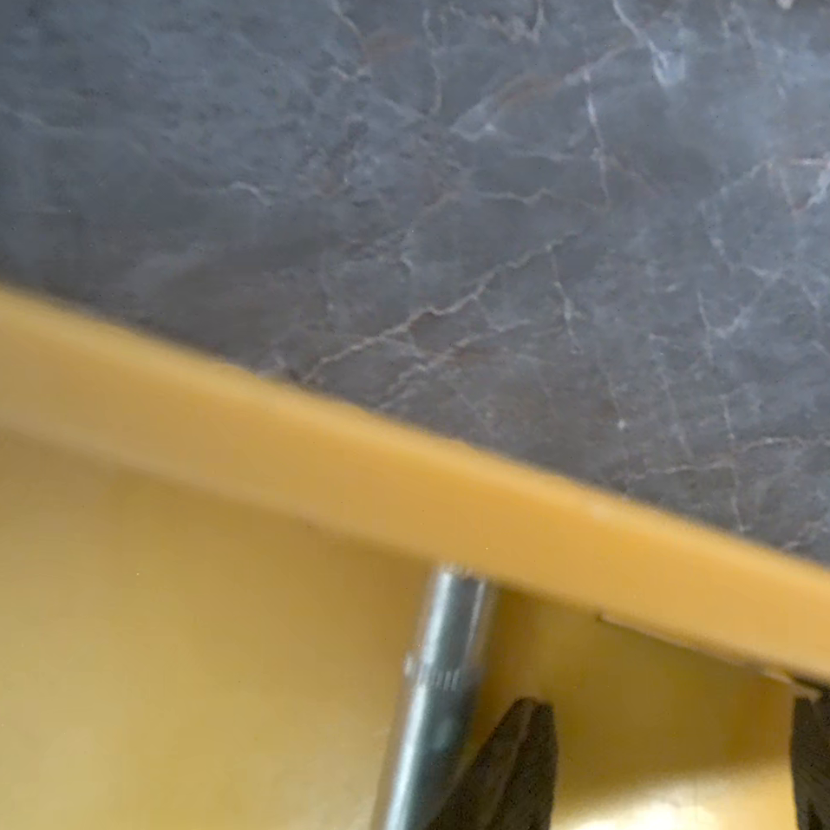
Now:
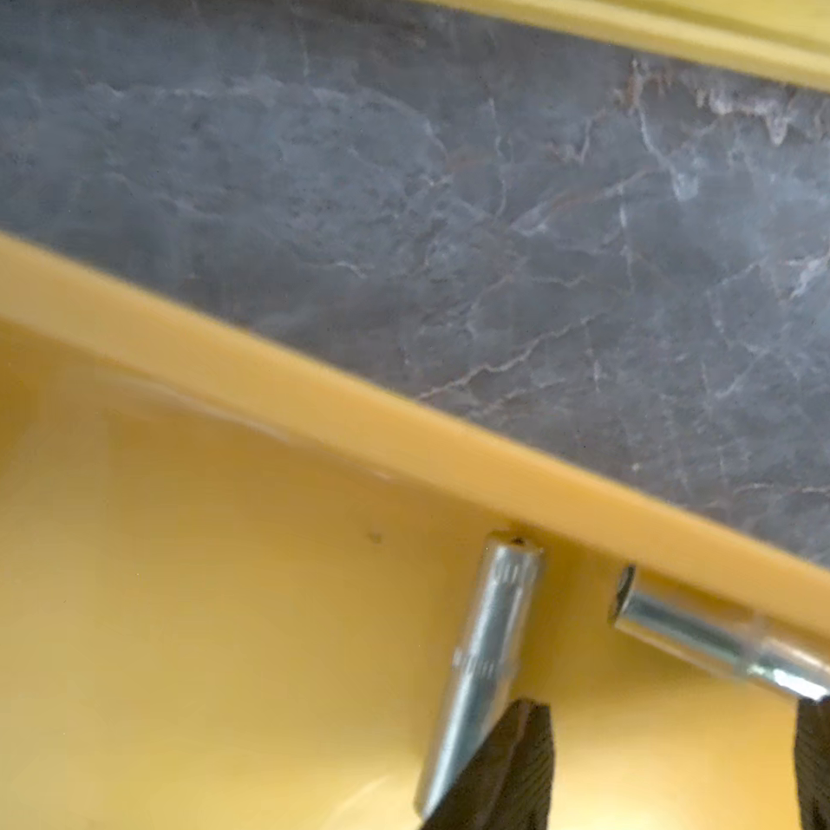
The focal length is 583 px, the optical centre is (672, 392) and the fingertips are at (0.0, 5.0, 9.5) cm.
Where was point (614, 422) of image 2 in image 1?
[592, 371]
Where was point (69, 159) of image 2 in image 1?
out of view
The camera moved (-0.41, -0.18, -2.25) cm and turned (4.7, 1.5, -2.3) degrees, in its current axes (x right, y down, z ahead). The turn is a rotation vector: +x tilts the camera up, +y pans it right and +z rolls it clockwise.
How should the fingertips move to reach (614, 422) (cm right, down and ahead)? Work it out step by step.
Same point in image 1: (592, 371)
Lens distortion: small
Without the rotation = (592, 371) rotated by (-4.7, -1.5, 2.3) degrees = (576, 415)
Parallax in x = 576 - 614 = -38 px
Pixels from centre = 576 - 672 = -96 px
Depth = (focal length × move right - pixels from centre × move ahead) / parallax = (583 × (-0.41) - (-96) × (-2.25)) / (-38) = (-239.03 - 216) / (-38) = -455.03 / (-38) = 12.0 cm
Right of the camera = (x - centre x) × depth / focal length = (614 - 672) × 12.0 / 583 = -1.2 cm
Down from the camera = (y - centre y) × depth / focal length = (422 - 392) × 12.0 / 583 = 0.6 cm
Offset = (right, down, depth) - fingertips = (-1.2, 0.6, 12.0) - (0.0, 5.0, 9.5) = (-1.2, -4.4, 2.5) cm
Between the fingers? no
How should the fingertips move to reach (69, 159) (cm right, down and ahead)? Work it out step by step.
Same point in image 1: out of view, so can't triangulate
Depth ≈ 10.5 cm
Right of the camera ≈ -10.9 cm
Down from the camera ≈ -4.0 cm
Offset = (right, down, depth) - fingertips = (-10.9, -4.0, 10.5) - (0.0, 5.0, 9.5) = (-10.9, -9.0, 1.0) cm
Between the fingers? no
